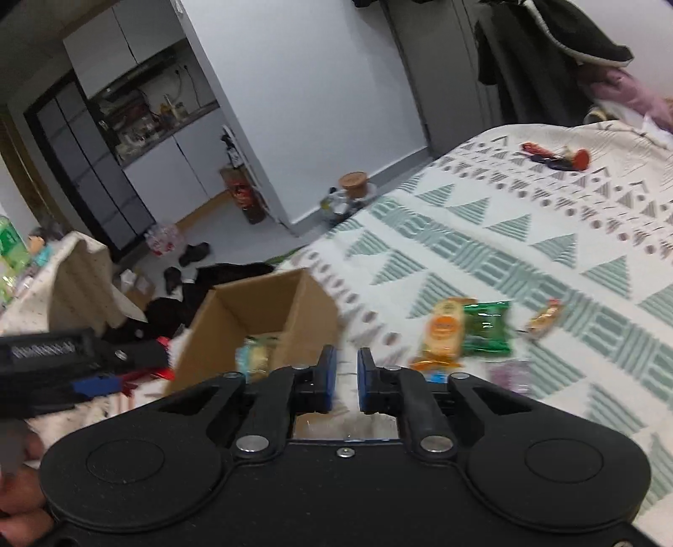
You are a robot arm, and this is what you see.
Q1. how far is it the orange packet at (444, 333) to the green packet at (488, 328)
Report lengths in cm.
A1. Somewhere around 4.4 cm.

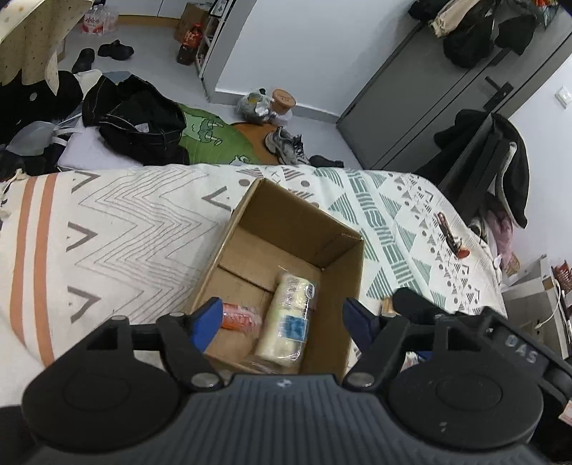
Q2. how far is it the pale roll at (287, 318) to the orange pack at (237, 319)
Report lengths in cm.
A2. Somewhere around 5.6 cm.

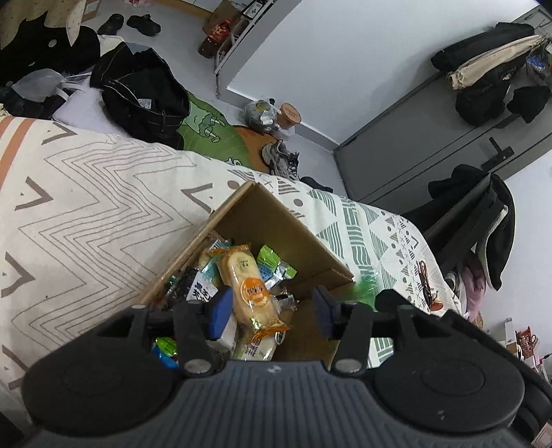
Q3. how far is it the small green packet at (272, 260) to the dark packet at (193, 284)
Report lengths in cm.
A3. Somewhere around 9.7 cm.

